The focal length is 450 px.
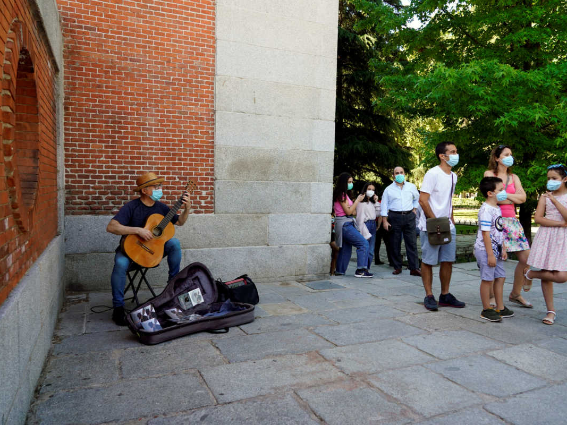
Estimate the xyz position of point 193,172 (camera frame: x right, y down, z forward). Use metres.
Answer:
(-1.35, -0.60, 6.79)

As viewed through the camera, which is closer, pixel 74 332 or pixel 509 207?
pixel 74 332

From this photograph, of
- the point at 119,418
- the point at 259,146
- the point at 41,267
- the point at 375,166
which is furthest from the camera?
the point at 375,166

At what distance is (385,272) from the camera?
8375 mm

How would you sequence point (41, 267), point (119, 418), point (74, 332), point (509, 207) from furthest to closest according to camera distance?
point (509, 207)
point (74, 332)
point (41, 267)
point (119, 418)

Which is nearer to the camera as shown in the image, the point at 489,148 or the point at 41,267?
the point at 41,267

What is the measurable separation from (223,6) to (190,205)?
3.18 meters

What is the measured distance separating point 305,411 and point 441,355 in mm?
1648

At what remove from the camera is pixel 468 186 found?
10469mm

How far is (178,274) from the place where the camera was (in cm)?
505

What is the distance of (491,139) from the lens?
1042 cm

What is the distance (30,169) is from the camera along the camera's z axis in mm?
4063

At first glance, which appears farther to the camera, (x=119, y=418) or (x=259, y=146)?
(x=259, y=146)

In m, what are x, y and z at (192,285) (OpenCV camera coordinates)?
(-1.04, 0.83, 5.14)

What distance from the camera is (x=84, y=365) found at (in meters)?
3.76

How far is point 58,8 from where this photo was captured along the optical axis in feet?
19.6

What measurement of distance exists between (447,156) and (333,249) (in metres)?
3.15

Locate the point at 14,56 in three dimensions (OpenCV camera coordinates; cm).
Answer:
(-173, -101, 294)

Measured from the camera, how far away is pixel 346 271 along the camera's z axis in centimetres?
839

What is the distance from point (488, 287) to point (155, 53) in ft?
17.7

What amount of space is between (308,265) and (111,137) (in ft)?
11.9

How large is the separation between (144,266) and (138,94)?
264 cm

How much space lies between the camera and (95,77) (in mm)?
6177
